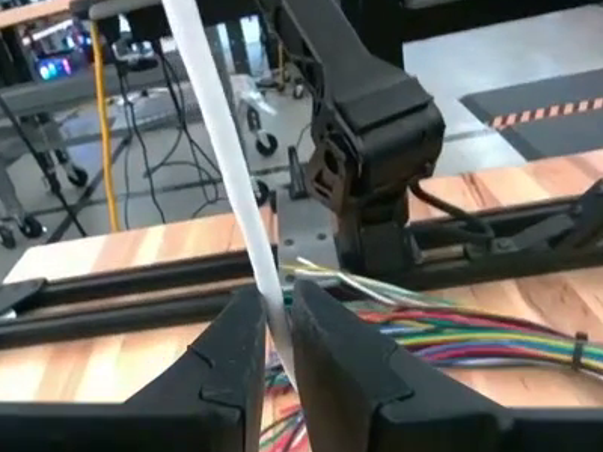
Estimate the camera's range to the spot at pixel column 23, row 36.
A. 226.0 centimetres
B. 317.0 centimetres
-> A.
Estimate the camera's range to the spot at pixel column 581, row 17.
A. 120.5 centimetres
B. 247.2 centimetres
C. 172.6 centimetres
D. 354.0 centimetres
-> D.
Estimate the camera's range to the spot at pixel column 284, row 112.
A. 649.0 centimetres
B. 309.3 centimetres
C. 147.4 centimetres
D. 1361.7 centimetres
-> B.
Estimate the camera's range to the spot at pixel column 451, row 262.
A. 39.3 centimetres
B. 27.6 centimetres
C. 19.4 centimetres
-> A.
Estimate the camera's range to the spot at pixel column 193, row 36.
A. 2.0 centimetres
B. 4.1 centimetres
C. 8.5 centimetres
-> C.
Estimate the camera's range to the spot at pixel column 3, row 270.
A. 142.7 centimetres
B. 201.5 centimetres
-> B.
